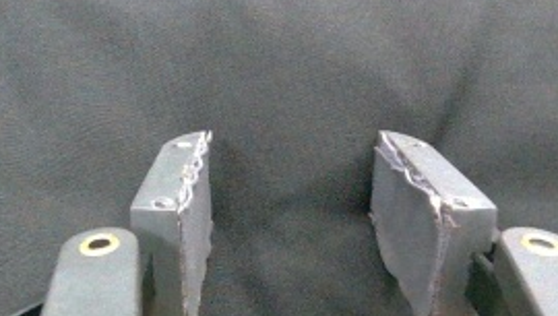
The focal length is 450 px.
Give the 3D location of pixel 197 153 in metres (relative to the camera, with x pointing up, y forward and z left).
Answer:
(0.001, 0.092, 0.017)

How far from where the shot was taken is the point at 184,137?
0.102m

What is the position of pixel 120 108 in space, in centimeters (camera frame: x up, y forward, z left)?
(1.2, 11.1, 4.0)

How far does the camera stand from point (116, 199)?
99 millimetres

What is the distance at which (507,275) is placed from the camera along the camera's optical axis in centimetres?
6.5

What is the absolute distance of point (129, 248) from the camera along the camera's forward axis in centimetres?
6.7

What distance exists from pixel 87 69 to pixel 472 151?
0.341 feet

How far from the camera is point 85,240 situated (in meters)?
0.069

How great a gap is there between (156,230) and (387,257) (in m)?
0.049

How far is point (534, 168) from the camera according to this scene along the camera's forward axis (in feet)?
0.379

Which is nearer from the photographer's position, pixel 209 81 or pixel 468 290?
pixel 468 290

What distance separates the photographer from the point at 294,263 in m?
0.100

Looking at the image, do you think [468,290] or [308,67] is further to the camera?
[308,67]

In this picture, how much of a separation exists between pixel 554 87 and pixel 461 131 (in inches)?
1.22

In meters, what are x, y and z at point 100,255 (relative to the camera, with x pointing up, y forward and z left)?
(-0.014, 0.065, 0.026)

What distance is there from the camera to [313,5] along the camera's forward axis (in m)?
0.129

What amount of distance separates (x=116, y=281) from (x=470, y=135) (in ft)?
0.309

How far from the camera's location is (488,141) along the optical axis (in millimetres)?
117

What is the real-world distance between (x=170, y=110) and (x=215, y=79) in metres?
0.014

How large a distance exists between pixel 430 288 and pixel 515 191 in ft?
0.169
